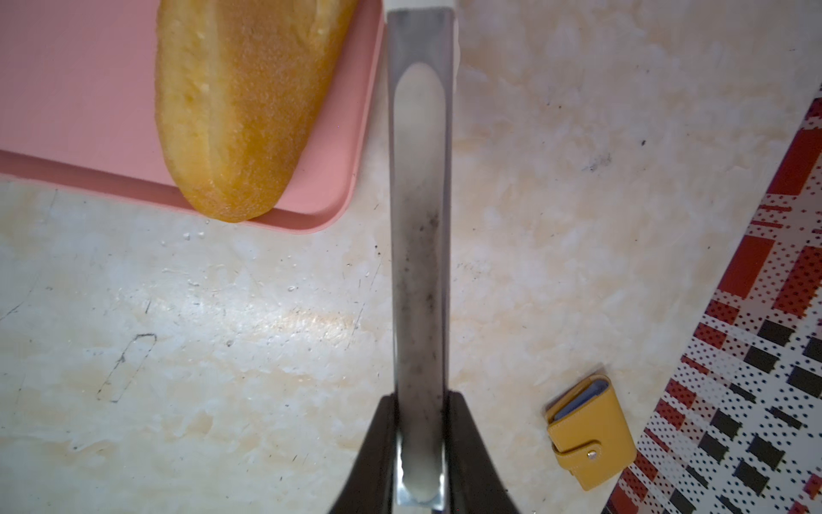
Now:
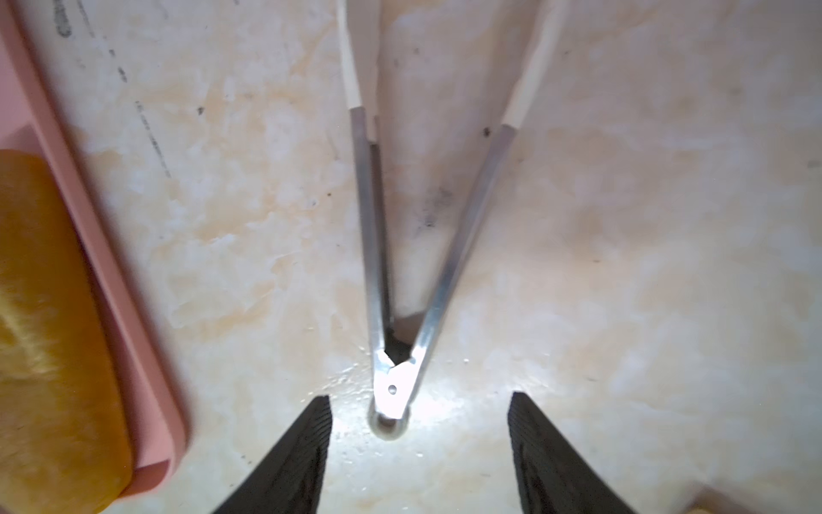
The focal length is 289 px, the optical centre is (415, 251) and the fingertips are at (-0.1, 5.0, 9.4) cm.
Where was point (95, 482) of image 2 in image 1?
[273, 188]
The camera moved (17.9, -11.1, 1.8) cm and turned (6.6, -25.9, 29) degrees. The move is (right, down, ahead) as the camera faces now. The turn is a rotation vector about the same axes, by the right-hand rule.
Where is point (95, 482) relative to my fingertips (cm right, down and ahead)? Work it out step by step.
Same point in image 1: (273, 188)
Lens distortion: small
Corrected for the turn = (273, 188) rotated by (-6.6, 25.9, -29) degrees = (406, 263)
Disparity in x = 406 - 95 = 311 px
Pixels from centre = 406 - 415 = -9 px
Depth = (focal length × move right - pixels from centre × move ahead) / disparity = (289 × 17.9 - (-9) × 1.8) / 311 = (5173.1 - (-16.2)) / 311 = 5189.3 / 311 = 16.7 cm
Right of the camera ≈ -18.6 cm
Down from the camera ≈ 12.5 cm
Offset = (right, down, depth) - fingertips = (-18.6, 12.5, 16.7) - (-0.1, 5.0, 9.4) = (-18.5, 7.5, 7.3) cm
If I closed now, would that point be between the fingertips? no
